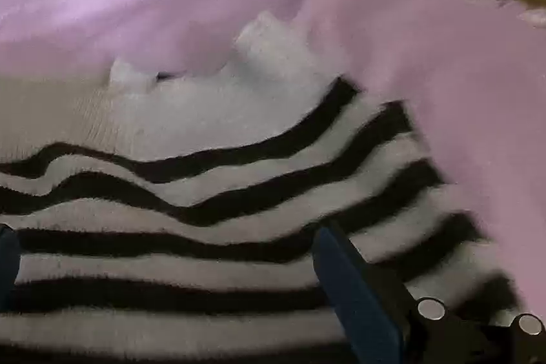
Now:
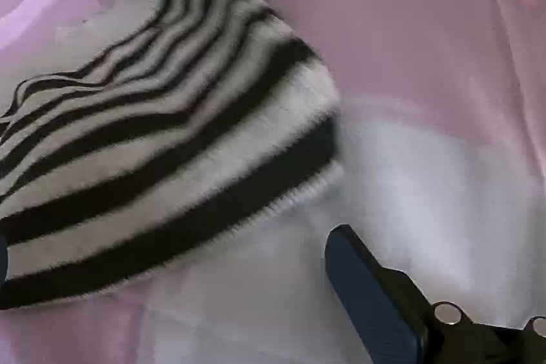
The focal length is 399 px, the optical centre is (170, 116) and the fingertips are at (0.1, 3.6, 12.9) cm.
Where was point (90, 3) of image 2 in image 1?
[164, 44]
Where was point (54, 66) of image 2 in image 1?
[106, 133]
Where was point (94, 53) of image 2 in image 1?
[178, 146]
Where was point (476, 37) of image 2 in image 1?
out of view
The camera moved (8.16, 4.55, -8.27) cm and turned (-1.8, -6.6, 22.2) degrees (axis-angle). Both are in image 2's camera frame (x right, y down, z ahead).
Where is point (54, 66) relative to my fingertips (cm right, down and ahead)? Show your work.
Same point in image 1: (106, 133)
Lens distortion: small
Corrected for the turn = (106, 133) rotated by (1.8, 6.6, -22.2) degrees = (160, 135)
Parallax in x = 160 - 54 = 106 px
Pixels from centre = 160 - 170 = -10 px
Depth = (focal length * move right - pixels from centre * move ahead) / parallax = (399 * 8.16 - (-10) * (-8.27)) / 106 = (3255.84 - 82.7) / 106 = 3173.14 / 106 = 29.9 cm
Right of the camera ~ -9.1 cm
Down from the camera ~ -3.9 cm
From the fingertips = (right, down, depth) - fingertips = (-9.1, -3.9, 29.9) - (0.1, 3.6, 12.9) = (-9.2, -7.5, 17.0) cm
Between the fingers? no
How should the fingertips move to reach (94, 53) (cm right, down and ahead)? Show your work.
Same point in image 1: (178, 146)
Lens distortion: small
Corrected for the turn = (178, 146) rotated by (1.8, 6.6, -22.2) degrees = (232, 120)
Parallax in x = 232 - 94 = 138 px
Pixels from centre = 232 - 170 = 62 px
Depth = (focal length * move right - pixels from centre * move ahead) / parallax = (399 * 8.16 - 62 * (-8.27)) / 138 = (3255.84 - (-512.74)) / 138 = 3768.58 / 138 = 27.3 cm
Right of the camera = (x - centre x) * depth / focal length = (94 - 170) * 27.3 / 399 = -5.2 cm
Down from the camera = (y - centre y) * depth / focal length = (53 - 116) * 27.3 / 399 = -4.3 cm
From the fingertips = (right, down, depth) - fingertips = (-5.2, -4.3, 27.3) - (0.1, 3.6, 12.9) = (-5.3, -7.9, 14.4) cm
Between the fingers? no
